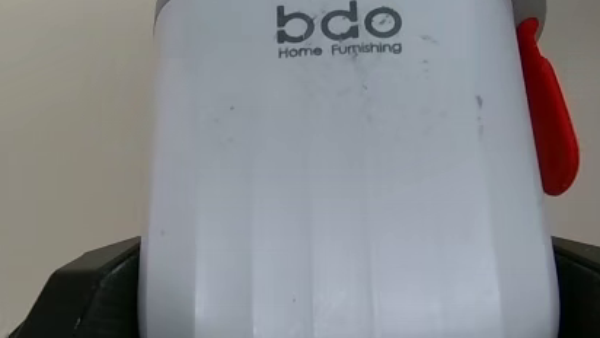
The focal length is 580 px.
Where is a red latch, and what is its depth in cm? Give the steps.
Location: (545, 112)
Endpoints: (534, 19), (565, 192)
Apparent size = sqrt((565 - 534)^2 + (192 - 19)^2) = 176 px
Actual size ≈ 3.1 cm
Depth = focal length * actual size / apparent size = 580 * 3.1 / 176 = 10.2 cm
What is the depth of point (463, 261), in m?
0.075
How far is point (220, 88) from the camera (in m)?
0.086
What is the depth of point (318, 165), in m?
0.081
